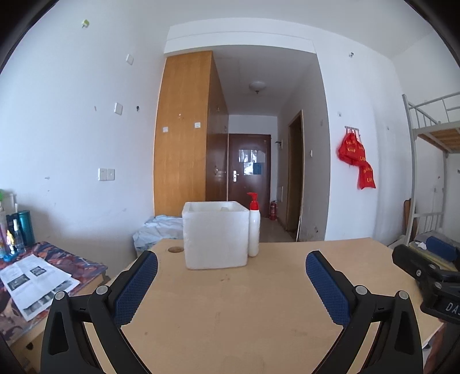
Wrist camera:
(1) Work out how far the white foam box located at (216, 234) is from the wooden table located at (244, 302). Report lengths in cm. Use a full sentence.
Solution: The wooden table located at (244, 302) lies at a distance from the white foam box located at (216, 234) of about 18.2 centimetres.
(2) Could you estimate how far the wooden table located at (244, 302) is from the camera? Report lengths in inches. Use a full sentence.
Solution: Looking through the camera, the wooden table located at (244, 302) is about 12.3 inches away.
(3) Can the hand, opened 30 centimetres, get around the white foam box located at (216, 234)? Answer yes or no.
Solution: yes
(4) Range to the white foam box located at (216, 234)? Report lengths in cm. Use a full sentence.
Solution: Looking through the camera, the white foam box located at (216, 234) is about 43.5 centimetres away.
